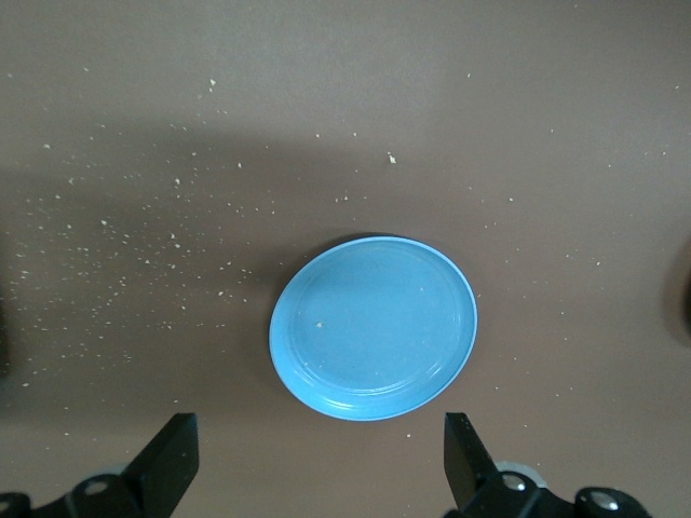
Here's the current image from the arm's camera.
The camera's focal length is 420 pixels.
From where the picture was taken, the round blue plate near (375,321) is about 16.0 inches away.
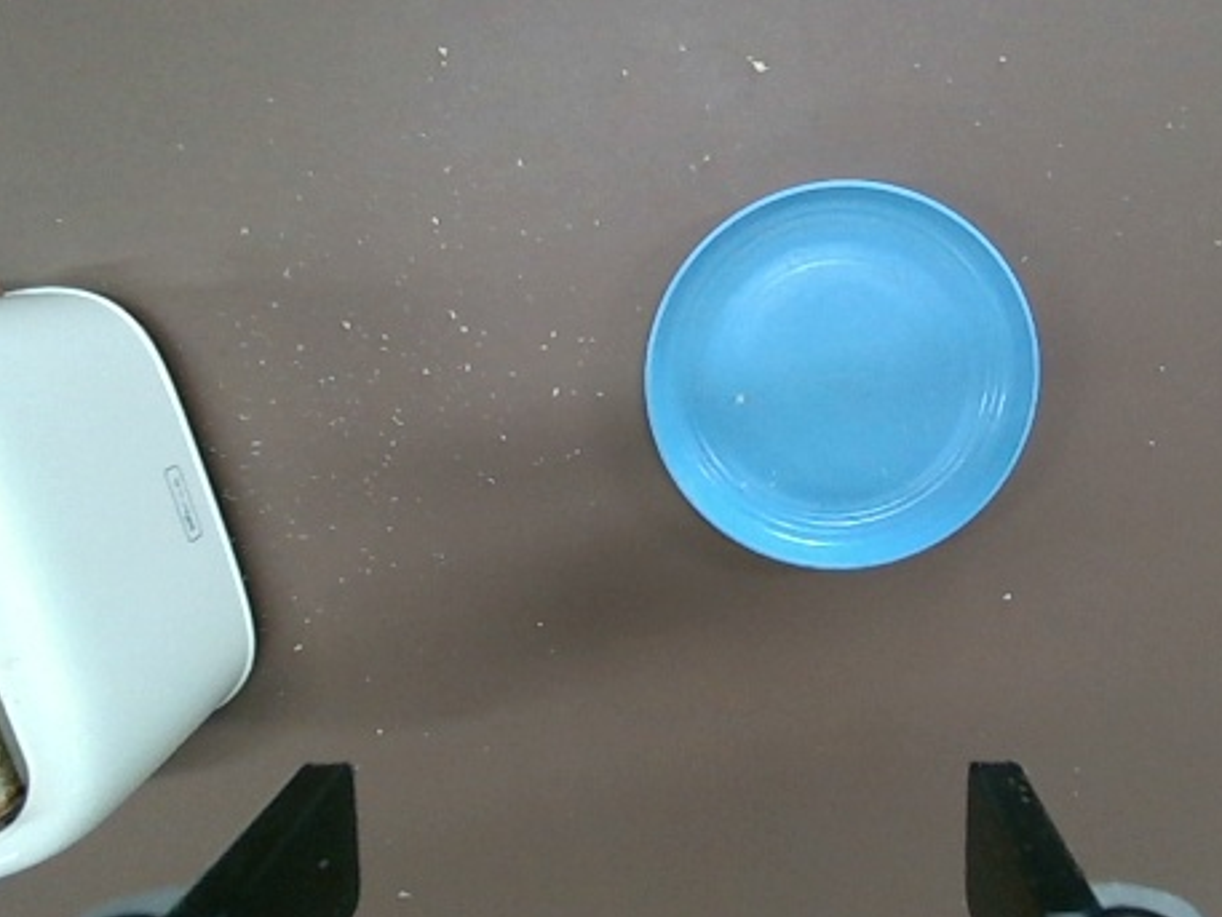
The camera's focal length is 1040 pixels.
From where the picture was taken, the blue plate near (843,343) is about 20.9 inches away.
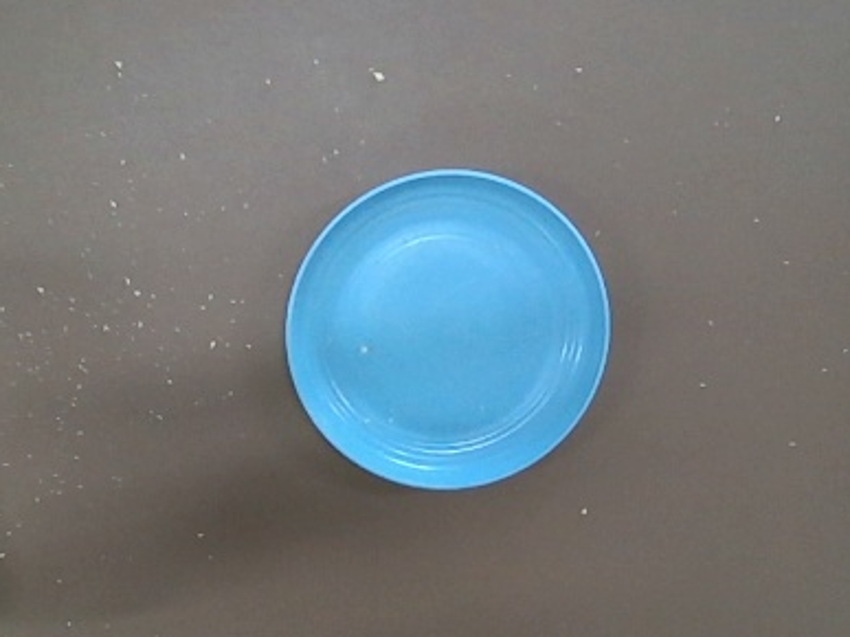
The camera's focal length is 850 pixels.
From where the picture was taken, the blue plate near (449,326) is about 21.0 inches away.
